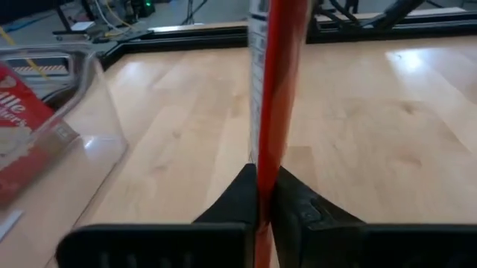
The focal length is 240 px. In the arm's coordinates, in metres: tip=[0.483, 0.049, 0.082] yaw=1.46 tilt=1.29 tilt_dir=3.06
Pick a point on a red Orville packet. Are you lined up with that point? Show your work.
Red Orville packet: pixel (27, 155)
Where the gripper would land if it went straight down: (268, 266)
Gap right in the picture ≈ -0.222 m
Gap up in the picture ≈ 0.097 m
Picture right, in the arm's axes = (cos(yaw), sin(yaw)) = (cos(1.46), sin(1.46)) = (0.111, 0.994)
Picture up, in the arm's axes = (-sin(yaw), cos(yaw)) = (-0.994, 0.111)
Move = gap right × picture right + gap up × picture up = -0.222 × (0.111, 0.994) + 0.097 × (-0.994, 0.111) = (-0.121, -0.210) m
Target = tip + move = (0.483, 0.049) + (-0.121, -0.210) = (0.362, -0.161) m
Distance to move = √((-0.121)² + (-0.210)²) = 0.242 m
Lined up (within 0.02 m)? 0.242 ≥ 0.02, so no
